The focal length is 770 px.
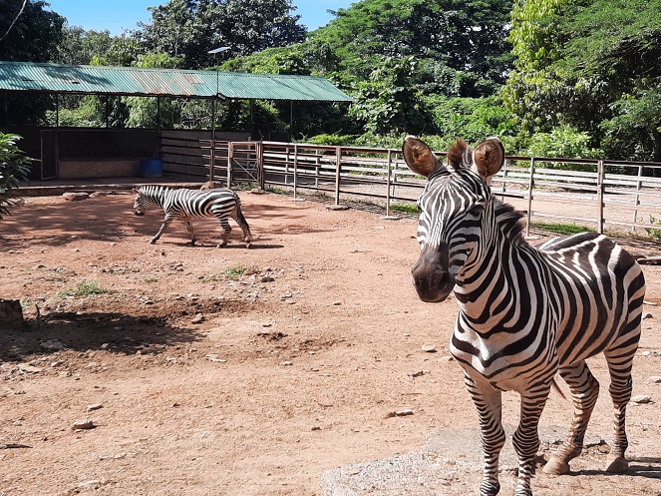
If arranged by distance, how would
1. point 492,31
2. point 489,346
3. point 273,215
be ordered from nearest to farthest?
point 489,346 → point 273,215 → point 492,31

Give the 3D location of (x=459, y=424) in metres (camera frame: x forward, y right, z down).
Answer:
(5.15, 0.87, 1.19)

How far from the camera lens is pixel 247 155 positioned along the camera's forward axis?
2266 cm

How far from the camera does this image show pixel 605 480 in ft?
12.6

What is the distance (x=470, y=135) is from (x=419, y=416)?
24.8 m

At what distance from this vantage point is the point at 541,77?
25909mm

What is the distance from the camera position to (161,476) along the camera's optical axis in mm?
4517

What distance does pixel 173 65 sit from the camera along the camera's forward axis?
3757 centimetres

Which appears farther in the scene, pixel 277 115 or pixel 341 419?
pixel 277 115

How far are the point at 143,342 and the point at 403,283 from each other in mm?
3759

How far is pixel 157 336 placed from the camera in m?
7.53

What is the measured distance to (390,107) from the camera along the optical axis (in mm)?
30278

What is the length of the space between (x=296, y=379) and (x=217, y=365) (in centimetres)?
81

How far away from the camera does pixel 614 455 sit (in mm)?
4141

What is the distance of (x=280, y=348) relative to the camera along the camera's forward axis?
282 inches

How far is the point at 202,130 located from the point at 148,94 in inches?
105

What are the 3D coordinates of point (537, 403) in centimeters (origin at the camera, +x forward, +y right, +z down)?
(327, 89, 67)

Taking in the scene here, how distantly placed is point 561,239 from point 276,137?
23875 millimetres

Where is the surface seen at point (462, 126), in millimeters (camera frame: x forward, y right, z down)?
(30339, 5205, -4806)

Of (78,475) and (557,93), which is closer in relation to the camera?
(78,475)

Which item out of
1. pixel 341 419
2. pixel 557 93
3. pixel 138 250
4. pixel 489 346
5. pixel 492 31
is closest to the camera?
pixel 489 346

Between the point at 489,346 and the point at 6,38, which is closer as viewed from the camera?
the point at 489,346

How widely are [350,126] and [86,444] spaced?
2835 centimetres
